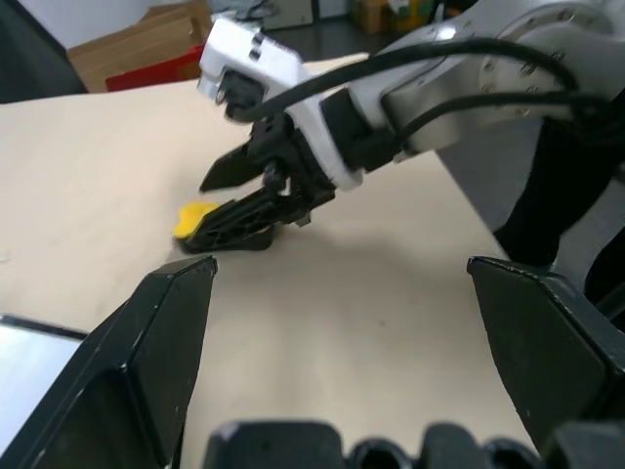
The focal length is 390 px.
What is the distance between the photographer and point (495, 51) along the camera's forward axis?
6.69 inches

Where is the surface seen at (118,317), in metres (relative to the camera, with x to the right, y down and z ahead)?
(-0.034, 0.014, 0.066)

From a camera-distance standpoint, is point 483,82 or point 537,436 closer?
point 537,436

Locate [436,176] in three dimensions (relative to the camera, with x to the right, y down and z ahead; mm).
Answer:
(109, -53, 340)

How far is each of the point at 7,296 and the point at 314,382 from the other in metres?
0.236

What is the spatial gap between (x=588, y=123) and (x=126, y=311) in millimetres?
232

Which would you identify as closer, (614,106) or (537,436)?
(537,436)

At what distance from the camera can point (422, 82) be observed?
0.193m

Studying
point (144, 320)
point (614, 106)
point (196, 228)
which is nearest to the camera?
point (144, 320)

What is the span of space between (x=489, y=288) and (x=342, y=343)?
0.148 meters

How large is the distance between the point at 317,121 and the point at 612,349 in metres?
0.177

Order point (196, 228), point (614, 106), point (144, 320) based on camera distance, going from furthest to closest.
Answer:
point (196, 228), point (614, 106), point (144, 320)

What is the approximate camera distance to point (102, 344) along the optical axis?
62mm

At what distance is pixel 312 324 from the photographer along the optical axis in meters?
0.242

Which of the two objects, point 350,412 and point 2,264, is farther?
point 2,264

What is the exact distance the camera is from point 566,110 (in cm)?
19.6

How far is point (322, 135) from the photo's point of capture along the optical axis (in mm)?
215

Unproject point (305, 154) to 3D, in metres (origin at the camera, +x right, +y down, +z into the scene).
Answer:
(-0.005, -0.048, 0.229)

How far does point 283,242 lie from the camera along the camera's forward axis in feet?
0.949

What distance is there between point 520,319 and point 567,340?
14mm

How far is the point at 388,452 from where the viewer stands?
0.056 m

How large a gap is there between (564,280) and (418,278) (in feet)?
0.607

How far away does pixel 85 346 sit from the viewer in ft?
0.202
